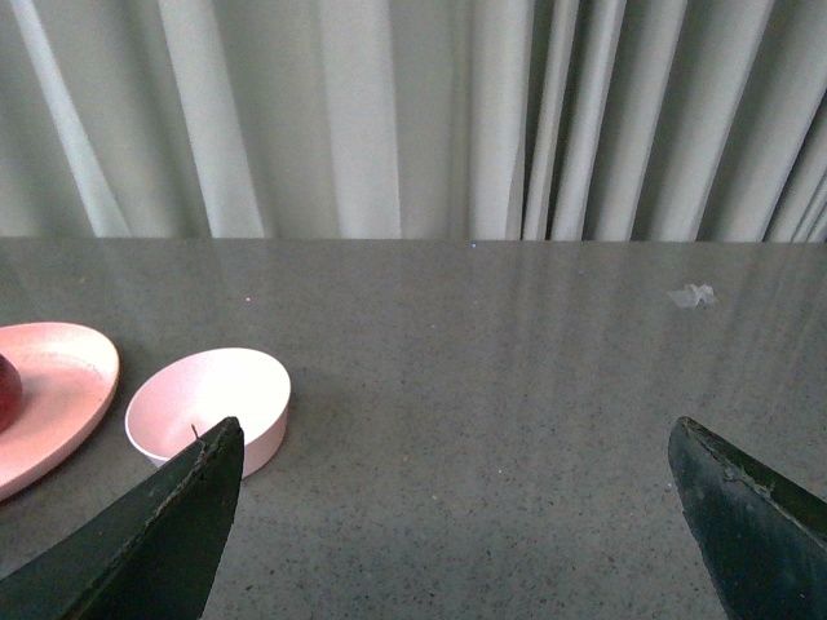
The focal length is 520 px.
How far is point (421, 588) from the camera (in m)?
0.31
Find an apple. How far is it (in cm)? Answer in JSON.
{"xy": [9, 377], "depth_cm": 42.4}
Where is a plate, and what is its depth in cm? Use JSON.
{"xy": [67, 364], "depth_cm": 48.8}
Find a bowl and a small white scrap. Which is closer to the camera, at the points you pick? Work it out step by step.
Bowl: pixel (211, 386), depth ≈ 43.3 cm
Small white scrap: pixel (688, 297), depth ≈ 59.5 cm
Depths: 43.3 < 59.5
Closer to the camera: bowl
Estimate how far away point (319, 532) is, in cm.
34.0
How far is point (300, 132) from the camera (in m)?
0.68
